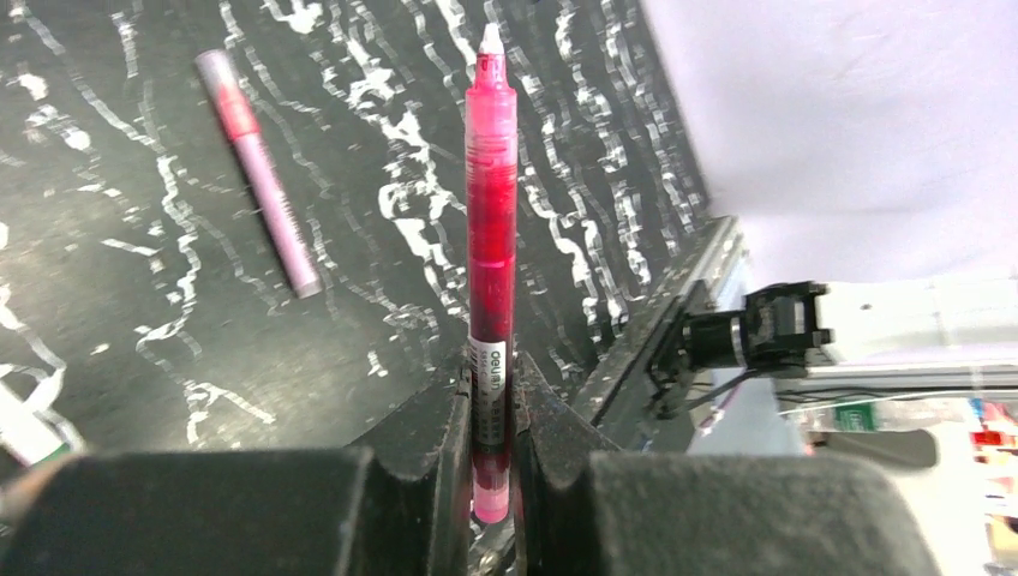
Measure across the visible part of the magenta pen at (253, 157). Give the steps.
Actual size ~ 12.2 cm
Edge pixels: (208, 52), (313, 293)
Apparent size = sqrt((313 - 208)**2 + (293 - 52)**2) = 263 px
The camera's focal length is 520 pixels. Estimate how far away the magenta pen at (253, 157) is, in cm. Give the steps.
Depth = focal length * actual size / apparent size = 520 * 12.2 / 263 = 24.1 cm
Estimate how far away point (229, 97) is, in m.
0.241
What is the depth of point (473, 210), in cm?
10.0
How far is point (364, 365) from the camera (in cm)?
28.0
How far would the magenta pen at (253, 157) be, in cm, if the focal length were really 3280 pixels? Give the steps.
Depth = focal length * actual size / apparent size = 3280 * 12.2 / 263 = 152.2 cm
